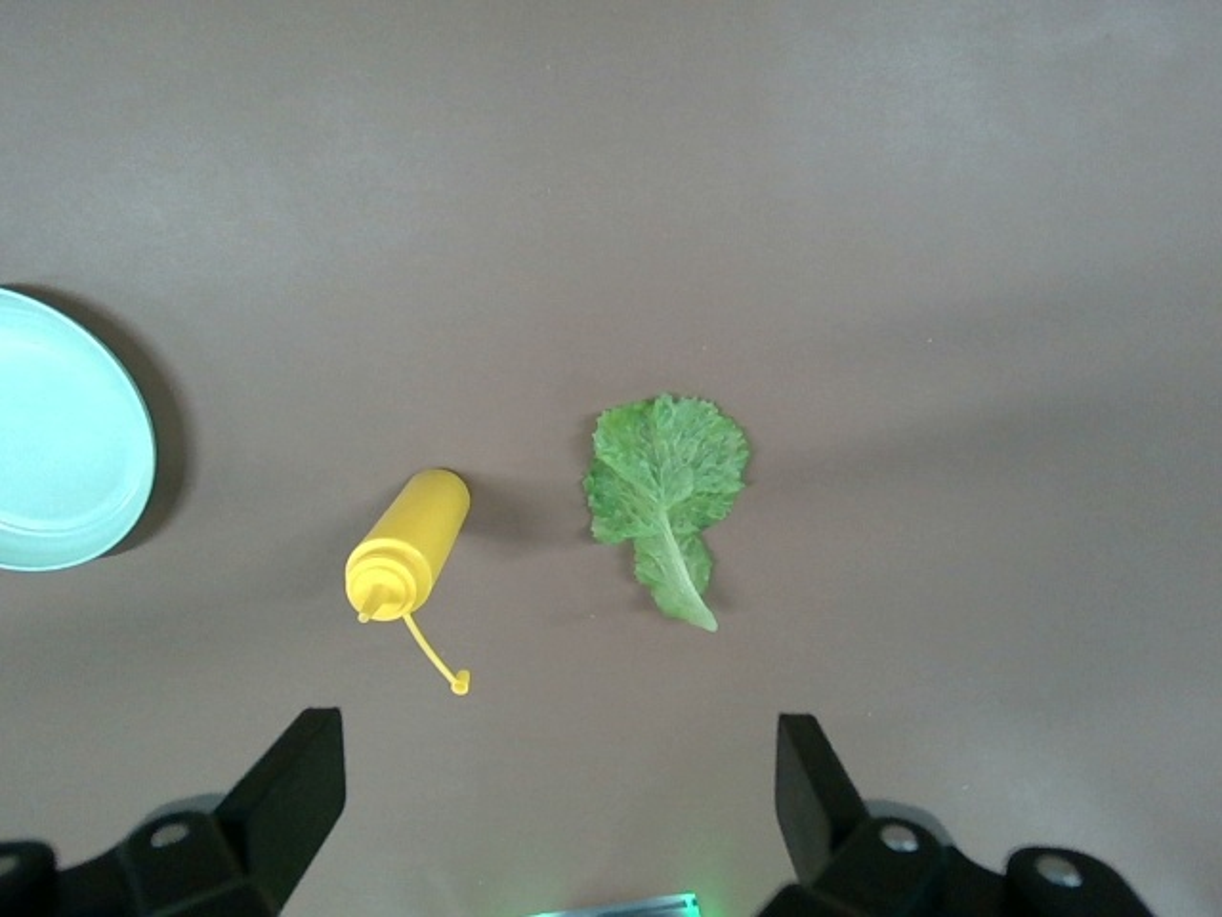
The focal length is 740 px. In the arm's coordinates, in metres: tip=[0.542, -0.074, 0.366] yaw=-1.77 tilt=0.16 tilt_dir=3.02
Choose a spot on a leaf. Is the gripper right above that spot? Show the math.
Leaf: at (663, 478)
Going straight down, the gripper lands at: (587, 406)
Gap right in the image ≈ 0.051 m
Gap up in the image ≈ -0.048 m
Image right, in the arm's axes = (cos(yaw), sin(yaw)) = (cos(-1.77), sin(-1.77)) = (-0.198, -0.980)
Image up, in the arm's axes = (-sin(yaw), cos(yaw)) = (0.980, -0.198)
Move = gap right × image right + gap up × image up = 0.051 × (-0.198, -0.980) + (-0.048) × (0.980, -0.198) = (-0.057, -0.040) m
Target = tip + move = (0.542, -0.074) + (-0.057, -0.040) = (0.485, -0.114) m
Length of the move = √((-0.057)² + (-0.040)²) = 0.070 m
Lined up (within 0.02 m)? 0.070 ≥ 0.02, so no
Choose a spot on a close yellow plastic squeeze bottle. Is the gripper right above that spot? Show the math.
Close yellow plastic squeeze bottle: at (396, 562)
Going straight down, the gripper lands at: (587, 406)
Gap right in the image ≈ -0.098 m
Gap up in the image ≈ -0.048 m
Image right, in the arm's axes = (cos(yaw), sin(yaw)) = (cos(-1.77), sin(-1.77)) = (-0.198, -0.980)
Image up, in the arm's axes = (-sin(yaw), cos(yaw)) = (0.980, -0.198)
Move = gap right × image right + gap up × image up = -0.098 × (-0.198, -0.980) + (-0.048) × (0.980, -0.198) = (-0.028, 0.106) m
Target = tip + move = (0.542, -0.074) + (-0.028, 0.106) = (0.514, 0.032) m
Length of the move = √((-0.028)² + 0.106²) = 0.110 m
Lined up (within 0.02 m)? 0.110 ≥ 0.02, so no
